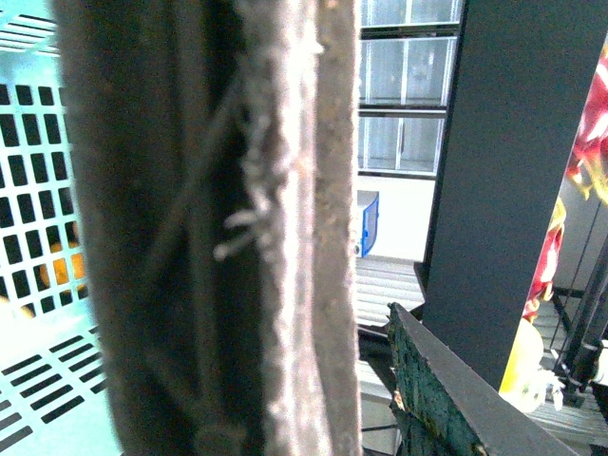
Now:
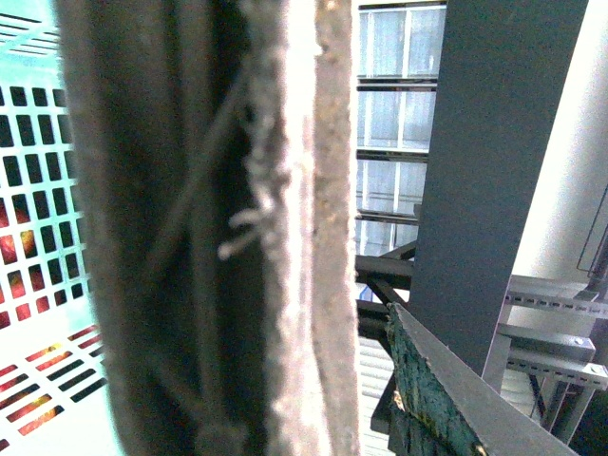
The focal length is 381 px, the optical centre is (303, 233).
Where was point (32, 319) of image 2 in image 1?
[38, 319]
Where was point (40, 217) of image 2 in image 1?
[45, 216]
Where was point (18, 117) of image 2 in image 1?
[24, 116]
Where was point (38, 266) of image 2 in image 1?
[43, 266]
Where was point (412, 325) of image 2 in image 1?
on the gripper
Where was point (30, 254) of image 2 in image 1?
[35, 253]
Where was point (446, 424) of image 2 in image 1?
on the gripper
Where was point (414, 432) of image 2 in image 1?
on the gripper
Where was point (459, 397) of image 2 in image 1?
on the gripper
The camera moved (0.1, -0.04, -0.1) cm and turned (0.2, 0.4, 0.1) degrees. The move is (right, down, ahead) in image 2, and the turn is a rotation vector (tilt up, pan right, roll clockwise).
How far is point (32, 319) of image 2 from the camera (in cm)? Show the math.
Same point in image 1: (38, 319)
Lens distortion: small
With the camera's turn undone = (38, 319) rotated by (-0.2, -0.4, -0.1) degrees = (34, 321)
Disparity in x = 34 − 32 = 2 px, too small to triangulate
Depth by eye ≈ 29.2 cm
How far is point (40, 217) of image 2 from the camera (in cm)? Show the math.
Same point in image 1: (45, 216)
Lens distortion: small
With the camera's turn undone = (45, 216) rotated by (-0.2, -0.4, -0.1) degrees = (41, 218)
Disparity in x = 41 − 40 = 1 px, too small to triangulate
Depth by eye ≈ 28.8 cm
